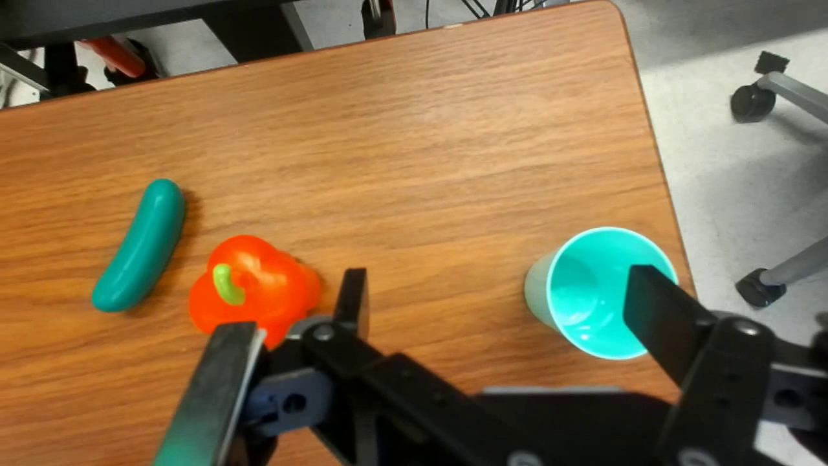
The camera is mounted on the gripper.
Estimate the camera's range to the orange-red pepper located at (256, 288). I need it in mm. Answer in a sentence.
The orange-red pepper located at (256, 288) has a depth from the camera of 194mm.

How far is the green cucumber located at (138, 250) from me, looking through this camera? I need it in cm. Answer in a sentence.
The green cucumber located at (138, 250) has a depth from the camera of 23.3cm.

